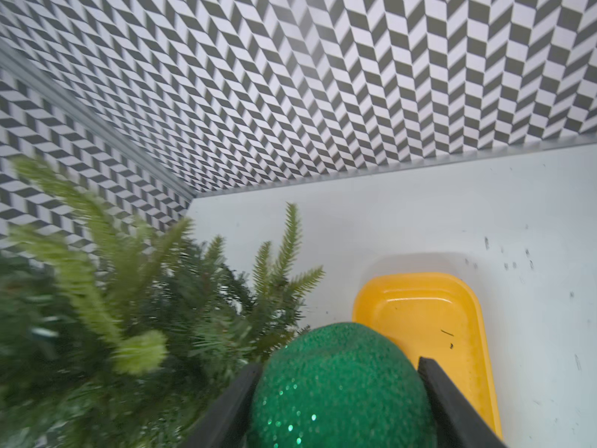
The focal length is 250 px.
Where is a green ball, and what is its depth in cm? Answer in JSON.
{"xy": [340, 392], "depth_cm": 6.5}
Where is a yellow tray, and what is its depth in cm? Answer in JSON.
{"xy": [422, 308], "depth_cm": 38.1}
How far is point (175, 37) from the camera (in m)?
0.402
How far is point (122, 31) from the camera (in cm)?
42.1
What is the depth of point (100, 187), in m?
0.640
